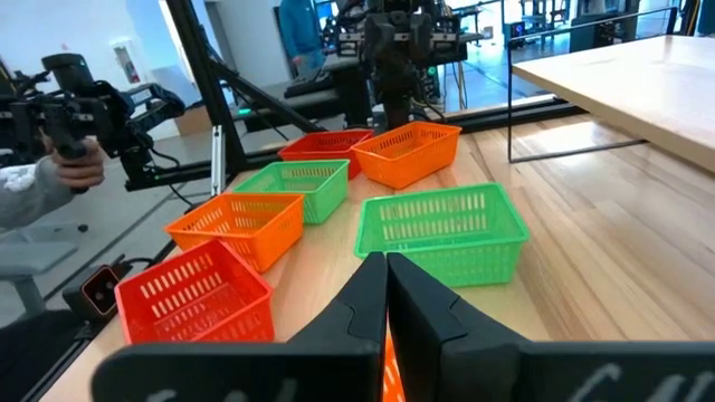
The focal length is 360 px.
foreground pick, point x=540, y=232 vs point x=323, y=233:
point x=540, y=232
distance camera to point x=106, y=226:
2690 mm
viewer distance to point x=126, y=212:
2868 mm
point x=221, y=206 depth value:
512 mm
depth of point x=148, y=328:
356 mm
